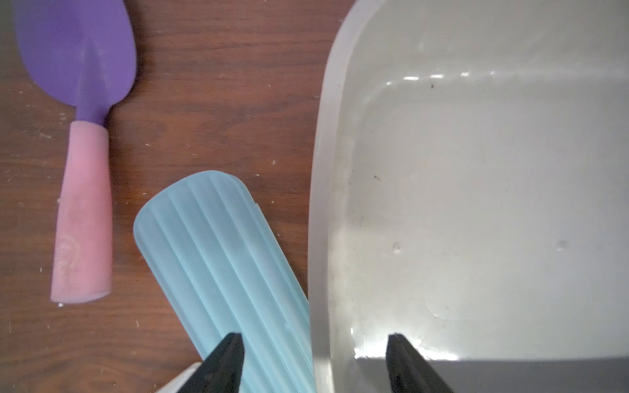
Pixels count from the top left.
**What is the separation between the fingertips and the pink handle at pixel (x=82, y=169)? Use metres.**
0.165

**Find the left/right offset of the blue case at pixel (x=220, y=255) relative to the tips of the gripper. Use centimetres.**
6.1 left

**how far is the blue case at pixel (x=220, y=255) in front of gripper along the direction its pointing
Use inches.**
2.1

